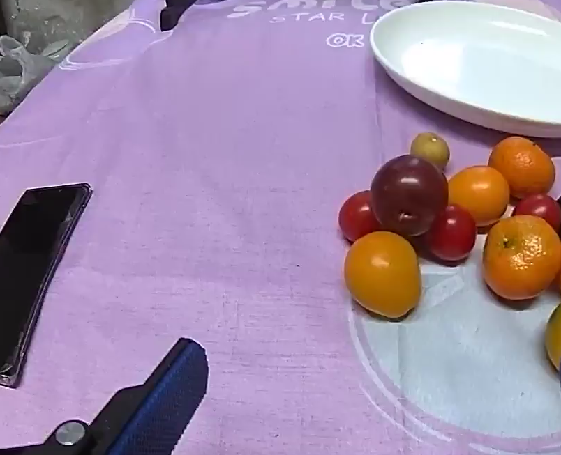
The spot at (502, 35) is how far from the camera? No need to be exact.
Around 39 cm.
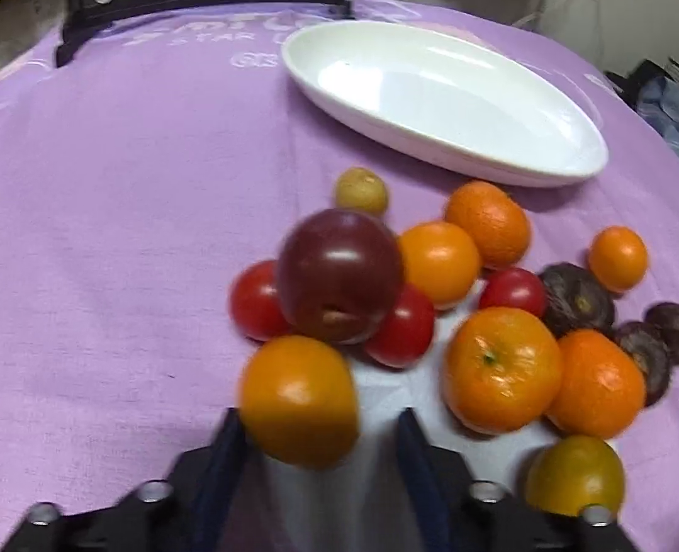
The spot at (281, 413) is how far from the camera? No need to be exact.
Around 10 cm.
